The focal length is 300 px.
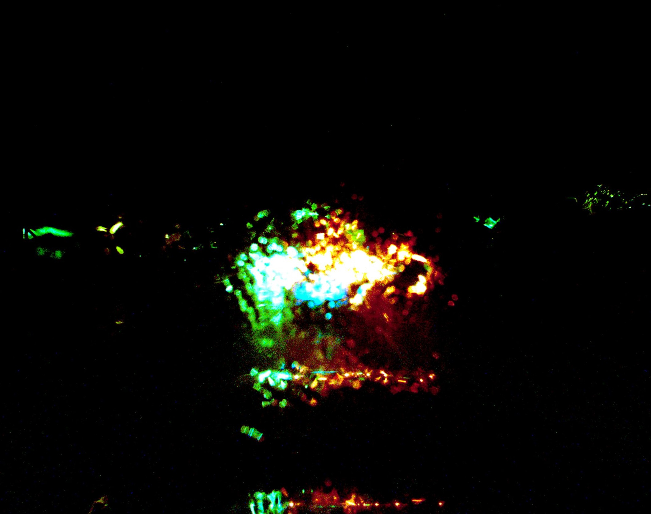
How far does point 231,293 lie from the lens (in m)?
13.3

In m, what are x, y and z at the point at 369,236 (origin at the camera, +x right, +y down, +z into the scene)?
(7.21, -3.32, 48.26)

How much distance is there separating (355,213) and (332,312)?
4530 cm

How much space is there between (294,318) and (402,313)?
2849mm

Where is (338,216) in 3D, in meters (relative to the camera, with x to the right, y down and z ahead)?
(2.37, -7.00, 52.19)

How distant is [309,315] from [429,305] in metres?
3.80

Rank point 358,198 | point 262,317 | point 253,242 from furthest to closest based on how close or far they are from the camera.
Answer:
1. point 253,242
2. point 358,198
3. point 262,317

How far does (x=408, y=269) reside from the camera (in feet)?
38.8

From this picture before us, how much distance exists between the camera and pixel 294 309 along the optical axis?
778cm

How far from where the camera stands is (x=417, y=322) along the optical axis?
683 cm

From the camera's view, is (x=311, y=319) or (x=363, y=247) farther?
(x=363, y=247)

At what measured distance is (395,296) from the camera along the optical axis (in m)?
11.6

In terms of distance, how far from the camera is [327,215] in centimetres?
5211

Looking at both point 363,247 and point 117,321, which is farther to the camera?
point 363,247

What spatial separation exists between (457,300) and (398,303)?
2.14 metres

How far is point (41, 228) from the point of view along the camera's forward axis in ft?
84.8

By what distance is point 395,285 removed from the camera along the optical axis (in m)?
11.9

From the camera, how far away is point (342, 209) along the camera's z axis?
2047 inches

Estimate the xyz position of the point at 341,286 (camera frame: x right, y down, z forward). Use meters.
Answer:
(0.44, 0.76, 7.83)

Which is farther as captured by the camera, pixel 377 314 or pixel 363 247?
pixel 363 247

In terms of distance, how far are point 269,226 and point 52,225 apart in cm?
2372

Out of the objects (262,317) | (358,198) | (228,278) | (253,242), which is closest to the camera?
(262,317)

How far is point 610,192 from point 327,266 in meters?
18.8
